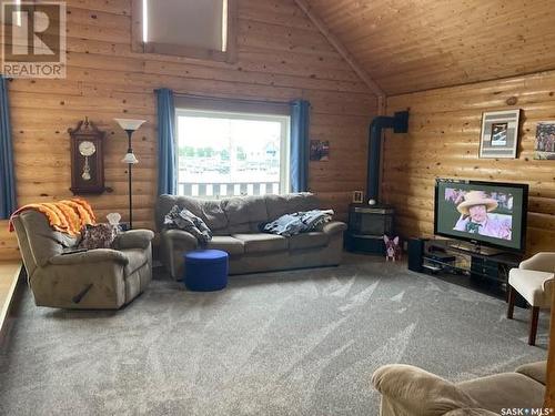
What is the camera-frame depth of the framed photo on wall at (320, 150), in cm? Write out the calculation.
Edge pixels: (319, 139), (319, 161)
Physical size across the line of sight ~ 31.7 cm
Size in the image = 161 - 139 = 22 px
Focal length ~ 450 px
Depth = focal length * physical size / size in the image = 450 * 31.7 / 22 = 648.4 cm
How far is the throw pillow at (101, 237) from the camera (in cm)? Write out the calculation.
Edge pixels: (79, 237), (118, 234)
Physical size across the line of sight ~ 37.1 cm
Size in the image = sqrt((118 - 79)**2 + (237 - 234)**2) = 39 px
Depth = focal length * physical size / size in the image = 450 * 37.1 / 39 = 428.1 cm
